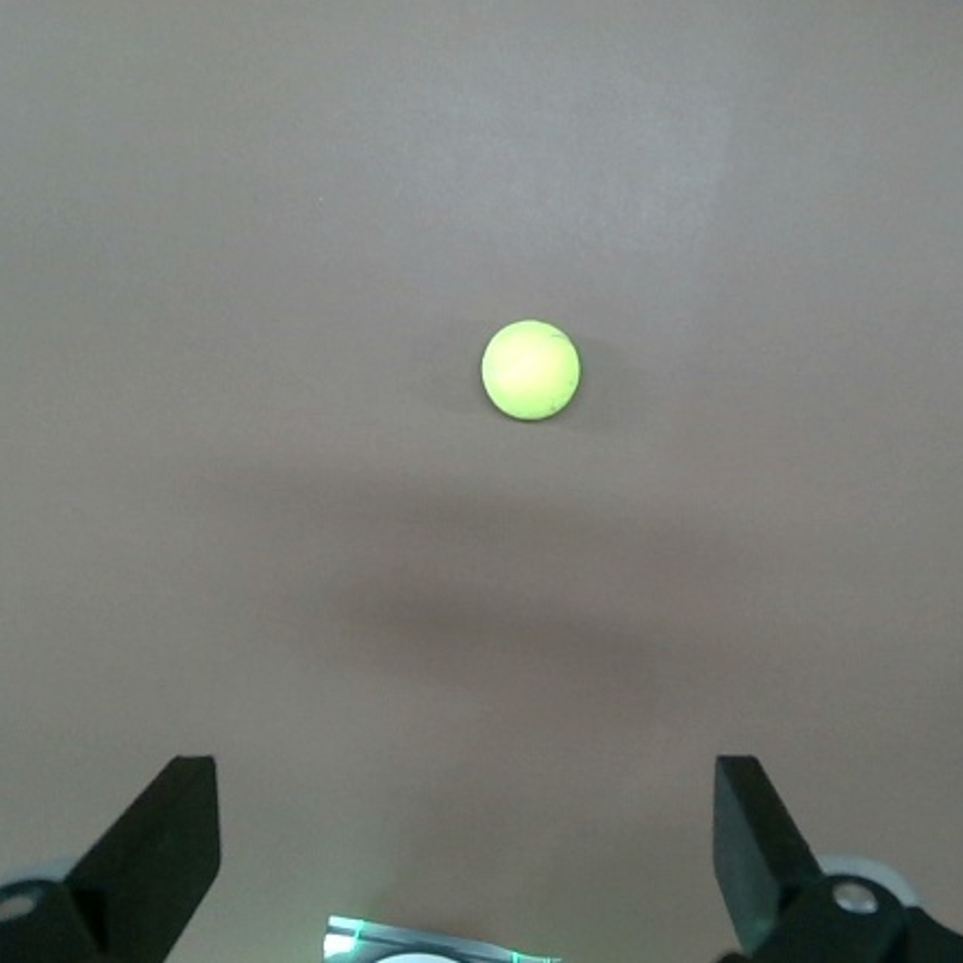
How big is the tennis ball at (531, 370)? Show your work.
Actual span ≈ 6.7 cm
Edges: (531, 320), (531, 420)
Span in pixels = 420 - 320 = 100 px
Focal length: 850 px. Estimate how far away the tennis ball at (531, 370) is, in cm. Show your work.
Depth = focal length · actual span / span in pixels = 850 · 6.7 / 100 = 57.0 cm
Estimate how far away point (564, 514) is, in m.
0.618
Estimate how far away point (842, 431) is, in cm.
60.1
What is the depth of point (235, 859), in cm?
67.6
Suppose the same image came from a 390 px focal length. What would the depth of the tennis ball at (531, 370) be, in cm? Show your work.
Depth = focal length · actual span / span in pixels = 390 · 6.7 / 100 = 26.1 cm
